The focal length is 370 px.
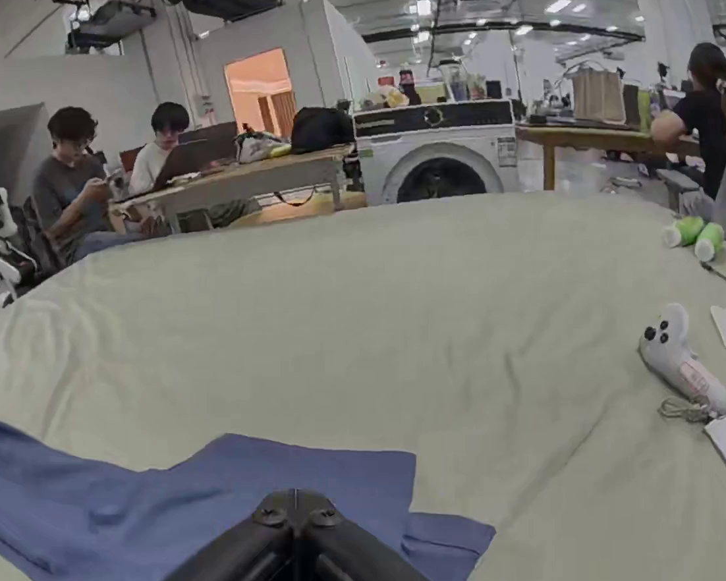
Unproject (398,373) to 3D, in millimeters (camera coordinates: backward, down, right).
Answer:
(-368, 82, 36)

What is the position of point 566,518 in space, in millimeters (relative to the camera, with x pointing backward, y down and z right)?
(-200, 145, 145)

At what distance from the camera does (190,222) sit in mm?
1683

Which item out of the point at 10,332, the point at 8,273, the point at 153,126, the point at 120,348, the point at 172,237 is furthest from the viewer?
the point at 8,273

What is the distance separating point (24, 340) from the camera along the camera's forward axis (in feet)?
1.821

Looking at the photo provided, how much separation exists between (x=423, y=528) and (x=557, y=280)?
0.431 m

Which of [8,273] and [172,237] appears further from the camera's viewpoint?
[8,273]

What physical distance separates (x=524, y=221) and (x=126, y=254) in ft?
3.947

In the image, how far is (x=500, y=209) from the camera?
896 millimetres

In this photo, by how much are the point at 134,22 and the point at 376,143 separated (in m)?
5.770

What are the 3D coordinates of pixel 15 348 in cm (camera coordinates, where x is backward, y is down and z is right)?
(-53.2, 10.2, -70.6)

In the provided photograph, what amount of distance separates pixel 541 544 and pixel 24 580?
39.3cm

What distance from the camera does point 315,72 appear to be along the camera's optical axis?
5534mm

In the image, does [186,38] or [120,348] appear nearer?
[120,348]

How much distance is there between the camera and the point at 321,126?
1282 mm

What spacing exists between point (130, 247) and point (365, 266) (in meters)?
1.045

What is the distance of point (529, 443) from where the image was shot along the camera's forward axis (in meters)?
0.265

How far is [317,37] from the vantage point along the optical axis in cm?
527.4

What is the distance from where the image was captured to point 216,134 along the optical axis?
5.018 feet

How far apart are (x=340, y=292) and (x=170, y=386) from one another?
0.279 m

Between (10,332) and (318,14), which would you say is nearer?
(10,332)

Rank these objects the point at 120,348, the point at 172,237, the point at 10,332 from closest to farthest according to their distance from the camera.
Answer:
the point at 120,348 → the point at 10,332 → the point at 172,237

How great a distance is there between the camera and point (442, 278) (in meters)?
0.558
